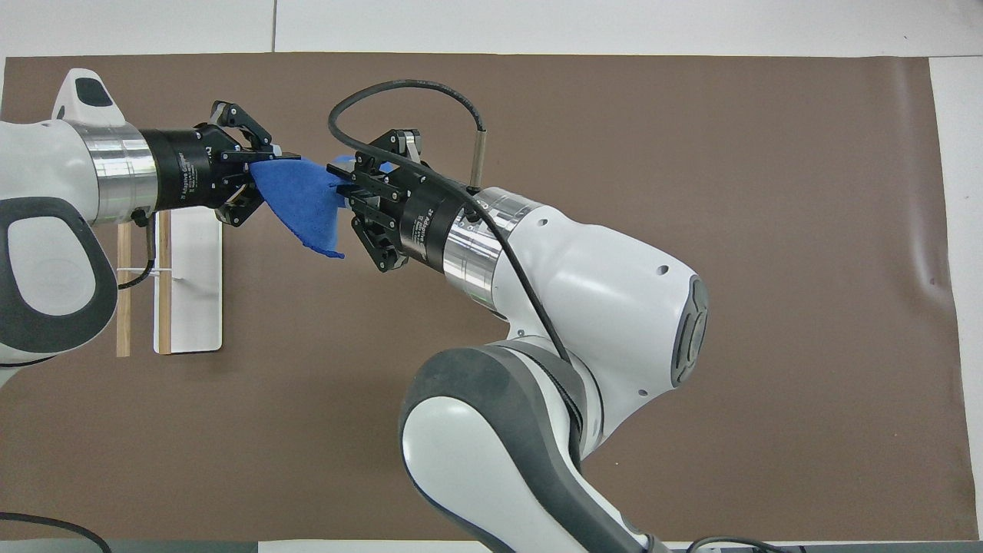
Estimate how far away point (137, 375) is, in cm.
84.0
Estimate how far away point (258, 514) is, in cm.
81.0
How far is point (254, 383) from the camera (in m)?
0.84
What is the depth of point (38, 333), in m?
0.36
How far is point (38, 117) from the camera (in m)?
0.89
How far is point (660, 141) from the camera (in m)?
0.88
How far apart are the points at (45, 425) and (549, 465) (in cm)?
94.0
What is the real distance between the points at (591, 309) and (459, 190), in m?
0.15
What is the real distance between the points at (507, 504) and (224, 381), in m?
0.72
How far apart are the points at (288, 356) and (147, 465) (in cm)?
26.6
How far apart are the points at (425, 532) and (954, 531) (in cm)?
81.6
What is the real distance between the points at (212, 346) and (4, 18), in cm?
69.9
